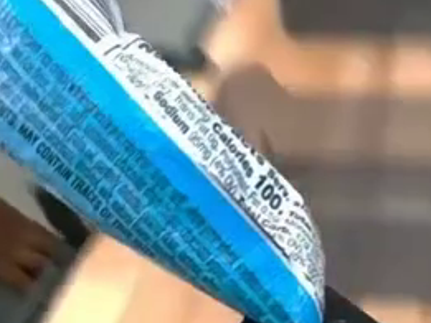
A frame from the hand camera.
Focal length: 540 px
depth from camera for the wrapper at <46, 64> About 3.0in
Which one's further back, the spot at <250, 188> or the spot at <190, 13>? The spot at <190, 13>
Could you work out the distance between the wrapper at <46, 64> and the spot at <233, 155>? About 1.2in
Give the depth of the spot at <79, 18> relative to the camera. About 3.1in
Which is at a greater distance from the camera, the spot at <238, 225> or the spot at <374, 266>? The spot at <374, 266>
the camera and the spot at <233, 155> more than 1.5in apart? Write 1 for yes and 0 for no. 1
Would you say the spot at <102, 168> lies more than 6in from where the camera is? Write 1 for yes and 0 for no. 0
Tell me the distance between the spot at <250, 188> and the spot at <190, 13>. About 22.0in
